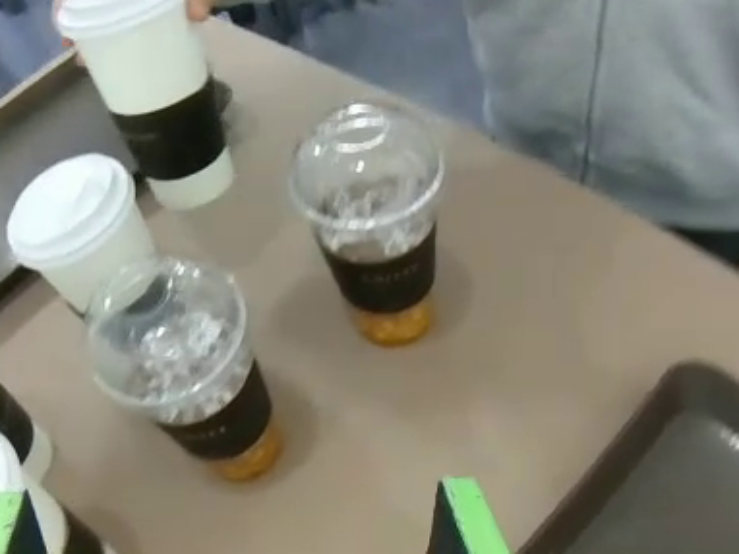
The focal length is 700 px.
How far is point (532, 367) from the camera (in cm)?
46.4
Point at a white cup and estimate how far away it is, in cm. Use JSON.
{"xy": [74, 223], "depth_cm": 40.5}
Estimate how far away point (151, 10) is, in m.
0.40
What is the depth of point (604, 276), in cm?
49.3
